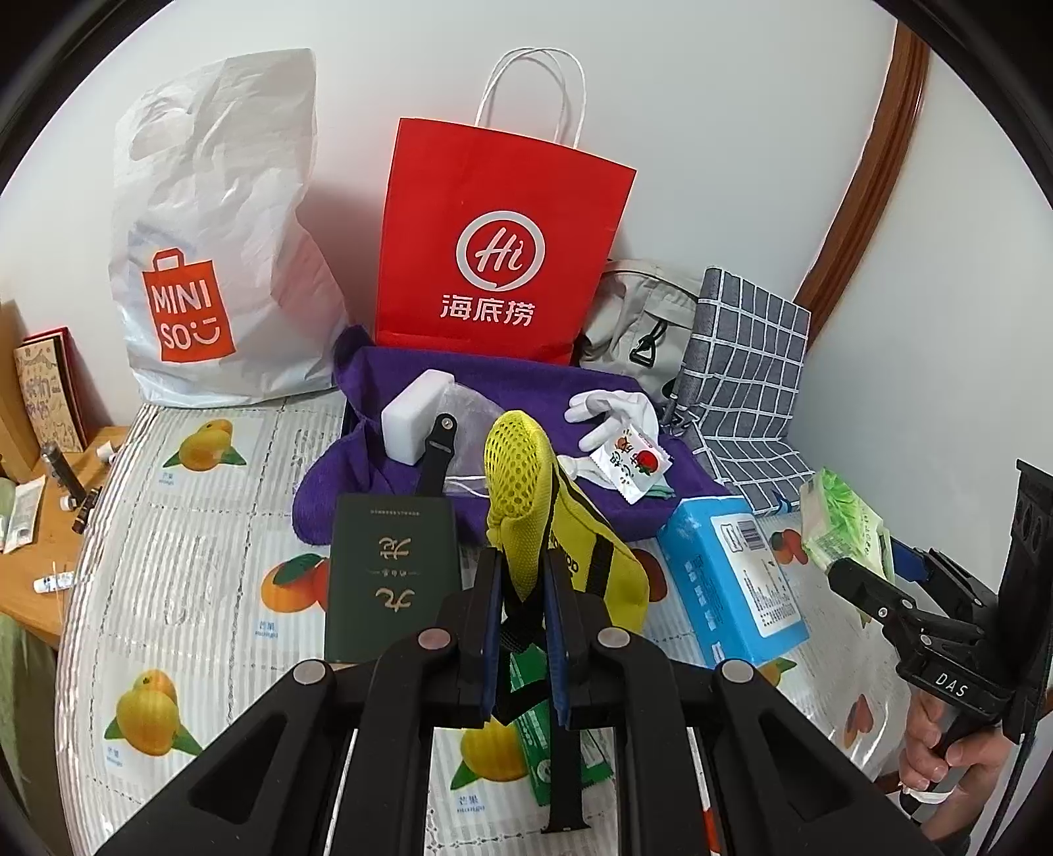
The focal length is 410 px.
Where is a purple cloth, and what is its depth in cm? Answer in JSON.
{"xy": [370, 376], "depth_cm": 38.5}
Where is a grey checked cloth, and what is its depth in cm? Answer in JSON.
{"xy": [736, 384], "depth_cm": 45.7}
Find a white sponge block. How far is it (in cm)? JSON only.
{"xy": [407, 420], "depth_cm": 31.2}
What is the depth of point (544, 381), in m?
0.453
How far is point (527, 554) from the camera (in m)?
0.114
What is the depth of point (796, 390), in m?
0.519
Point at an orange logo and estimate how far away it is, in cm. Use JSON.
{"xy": [203, 313], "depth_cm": 22.9}
